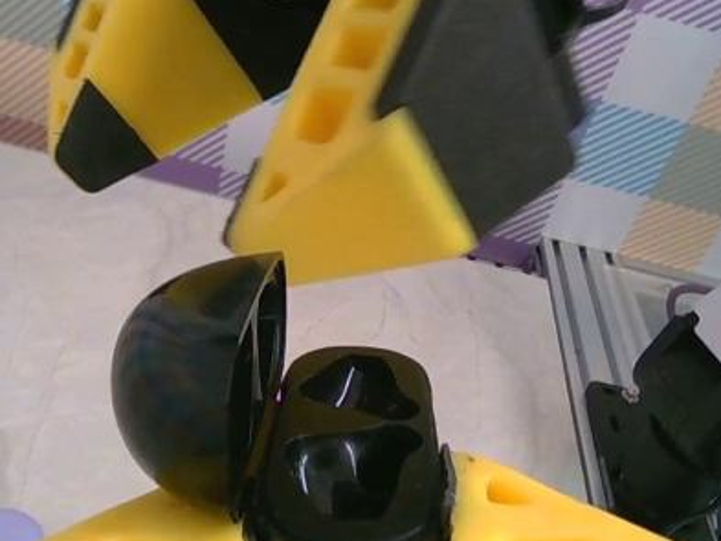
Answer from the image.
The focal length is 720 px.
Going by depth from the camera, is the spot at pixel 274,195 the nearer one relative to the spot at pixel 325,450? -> no
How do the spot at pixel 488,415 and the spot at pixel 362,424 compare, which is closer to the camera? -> the spot at pixel 362,424
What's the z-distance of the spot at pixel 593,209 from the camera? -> 76.4 cm
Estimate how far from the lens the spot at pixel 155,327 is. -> 7.4 cm
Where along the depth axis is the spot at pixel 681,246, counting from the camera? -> 78.2 cm
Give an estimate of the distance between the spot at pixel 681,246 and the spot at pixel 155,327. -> 79.7 cm
